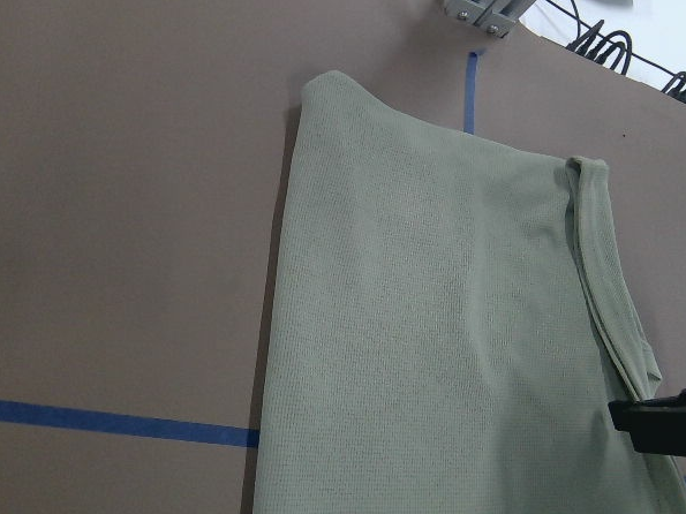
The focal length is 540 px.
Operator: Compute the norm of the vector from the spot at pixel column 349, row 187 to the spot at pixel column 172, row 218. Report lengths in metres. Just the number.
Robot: 0.127
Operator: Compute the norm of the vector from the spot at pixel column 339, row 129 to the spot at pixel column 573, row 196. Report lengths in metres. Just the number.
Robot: 0.226
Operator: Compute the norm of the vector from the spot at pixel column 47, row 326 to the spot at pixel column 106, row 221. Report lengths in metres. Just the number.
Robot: 0.067
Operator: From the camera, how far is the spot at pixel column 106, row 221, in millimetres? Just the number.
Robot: 316
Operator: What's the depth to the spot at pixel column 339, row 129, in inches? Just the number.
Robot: 15.6
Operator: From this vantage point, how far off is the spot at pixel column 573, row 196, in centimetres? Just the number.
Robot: 47.7
